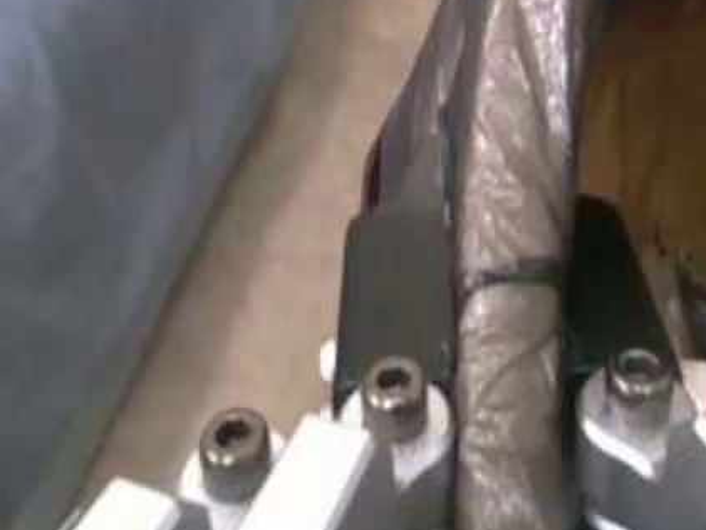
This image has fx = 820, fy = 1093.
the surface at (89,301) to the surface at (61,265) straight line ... 3.8 centimetres
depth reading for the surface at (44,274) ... 52.2 centimetres
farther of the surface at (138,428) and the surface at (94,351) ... the surface at (138,428)
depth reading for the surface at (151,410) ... 73.0 centimetres
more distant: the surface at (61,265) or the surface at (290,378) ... the surface at (290,378)
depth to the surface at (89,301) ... 56.6 centimetres
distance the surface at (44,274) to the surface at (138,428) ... 22.6 centimetres
